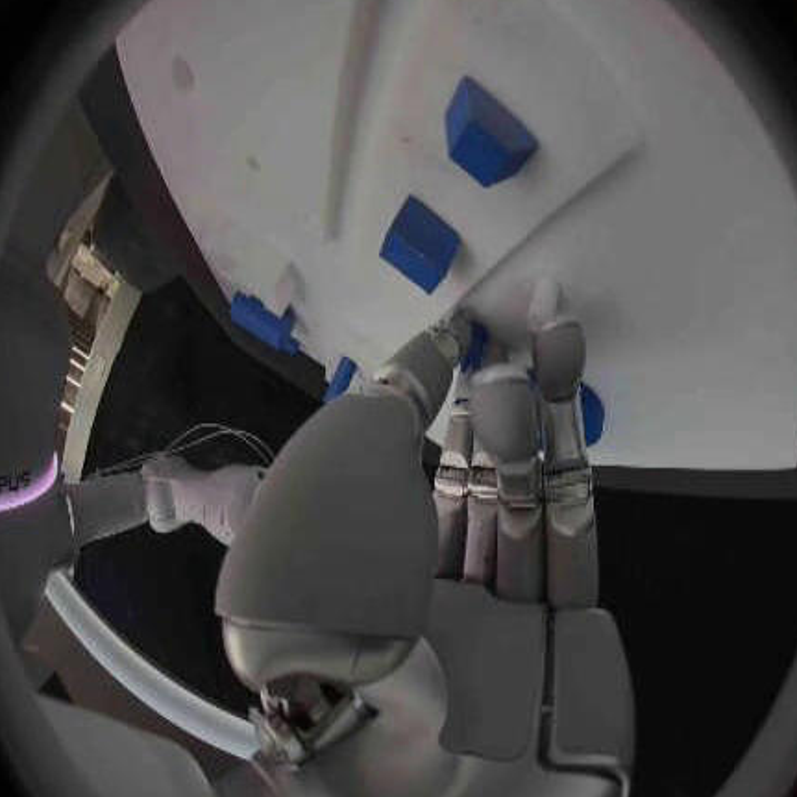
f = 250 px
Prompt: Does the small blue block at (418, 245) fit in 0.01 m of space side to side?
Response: no

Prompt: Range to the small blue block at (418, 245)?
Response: I'd estimate 69 mm.

